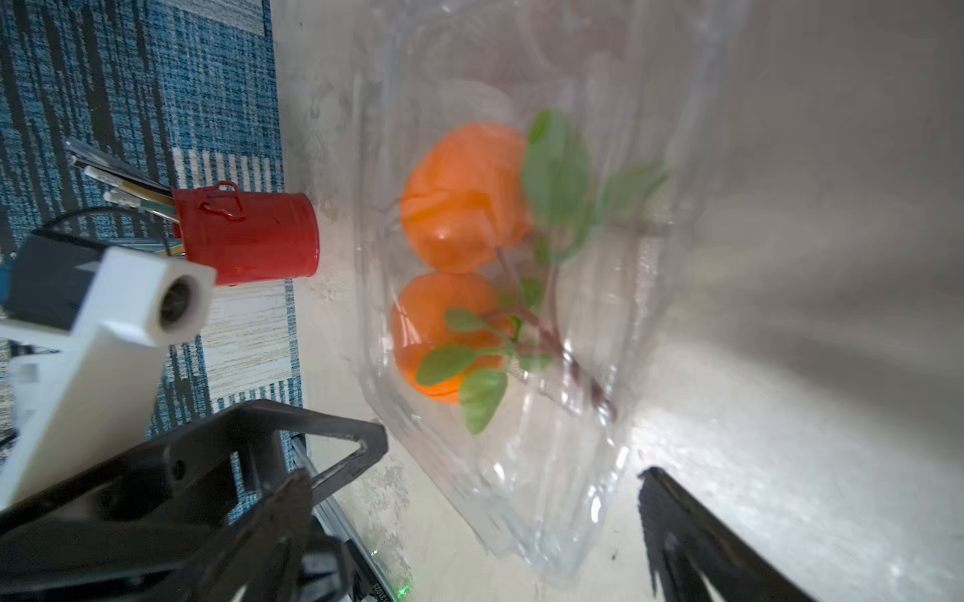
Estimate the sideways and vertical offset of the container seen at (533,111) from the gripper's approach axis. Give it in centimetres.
3cm to the right; 9cm up

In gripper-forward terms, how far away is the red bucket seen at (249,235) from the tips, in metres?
0.26m

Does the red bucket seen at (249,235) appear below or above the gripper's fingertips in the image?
above

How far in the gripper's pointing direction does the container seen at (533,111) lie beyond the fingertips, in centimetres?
12cm

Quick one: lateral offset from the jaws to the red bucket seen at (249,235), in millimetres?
227mm to the left

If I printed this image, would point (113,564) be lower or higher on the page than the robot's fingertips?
lower

